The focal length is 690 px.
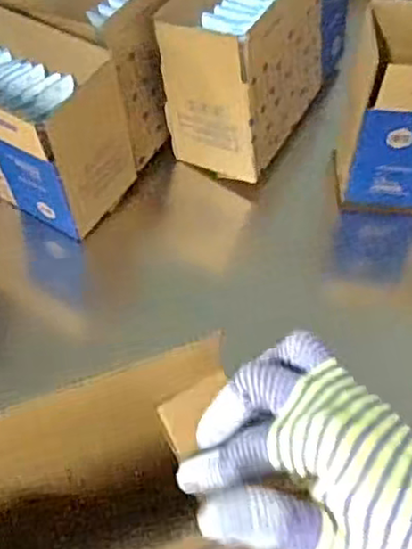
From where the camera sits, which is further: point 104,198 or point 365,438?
point 104,198

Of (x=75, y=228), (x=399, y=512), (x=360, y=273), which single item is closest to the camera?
(x=399, y=512)

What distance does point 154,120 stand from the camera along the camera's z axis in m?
0.67

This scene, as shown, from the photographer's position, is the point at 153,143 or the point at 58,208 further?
the point at 153,143

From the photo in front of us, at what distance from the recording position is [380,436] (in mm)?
325

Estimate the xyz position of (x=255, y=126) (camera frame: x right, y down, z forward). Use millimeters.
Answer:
(45, -138, 637)

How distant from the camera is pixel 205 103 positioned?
2.089 ft

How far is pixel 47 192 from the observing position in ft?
1.94

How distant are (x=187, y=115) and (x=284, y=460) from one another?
1.350 ft

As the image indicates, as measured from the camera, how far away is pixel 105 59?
53.7 cm

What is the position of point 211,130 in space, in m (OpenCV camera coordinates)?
(0.005, -0.139, 0.657)

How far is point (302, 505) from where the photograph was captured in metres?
0.31

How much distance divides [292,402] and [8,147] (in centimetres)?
35.3

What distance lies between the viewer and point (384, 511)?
12.04 inches

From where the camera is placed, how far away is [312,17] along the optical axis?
2.231ft

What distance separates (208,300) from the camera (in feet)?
2.62

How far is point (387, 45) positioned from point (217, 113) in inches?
6.45

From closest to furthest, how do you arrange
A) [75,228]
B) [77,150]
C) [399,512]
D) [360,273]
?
[399,512] → [77,150] → [75,228] → [360,273]

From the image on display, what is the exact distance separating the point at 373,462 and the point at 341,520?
0.03 metres

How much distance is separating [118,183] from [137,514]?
0.33 metres

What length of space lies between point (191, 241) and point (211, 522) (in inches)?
20.04

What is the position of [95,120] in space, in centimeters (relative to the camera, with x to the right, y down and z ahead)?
(-9.2, -13.0, 56.7)

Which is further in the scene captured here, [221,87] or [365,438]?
[221,87]
